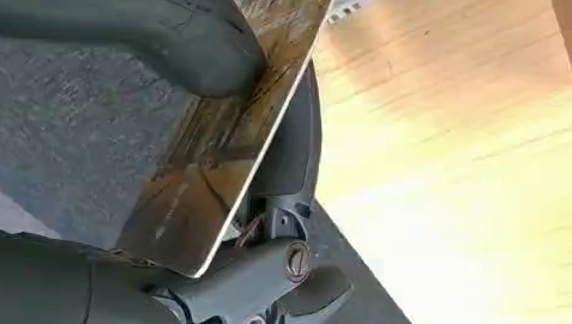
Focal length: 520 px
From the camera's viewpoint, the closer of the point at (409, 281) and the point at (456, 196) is the point at (456, 196).
